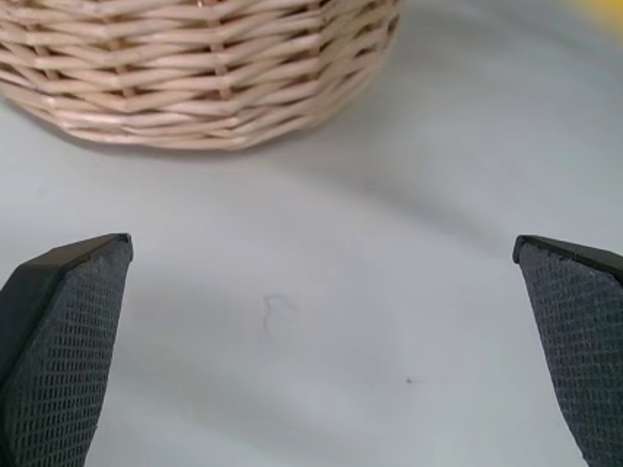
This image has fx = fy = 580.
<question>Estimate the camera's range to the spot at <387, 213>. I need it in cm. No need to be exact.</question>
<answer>22 centimeters from the camera.</answer>
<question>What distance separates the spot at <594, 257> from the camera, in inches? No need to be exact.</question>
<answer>Somewhere near 3 inches.</answer>
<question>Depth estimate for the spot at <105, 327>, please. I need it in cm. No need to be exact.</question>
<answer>Maybe 9 centimeters.</answer>
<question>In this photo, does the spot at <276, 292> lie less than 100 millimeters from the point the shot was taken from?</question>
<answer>no</answer>
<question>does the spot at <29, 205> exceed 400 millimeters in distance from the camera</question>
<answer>no</answer>
